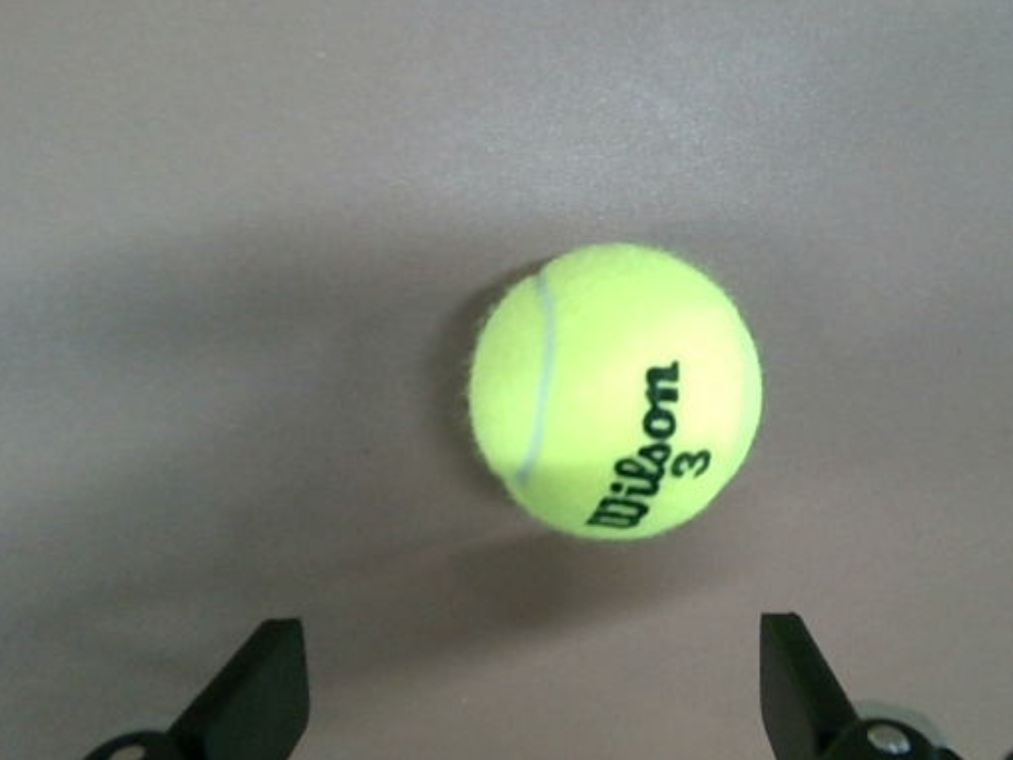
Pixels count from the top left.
- What width must the gripper clear to close on the yellow-green tennis ball at (613, 376)? Reply in plain English.
- 6.5 cm wide.
- what depth is the yellow-green tennis ball at (613, 376) at
Reply in plain English.
- Somewhere near 15.4 cm.
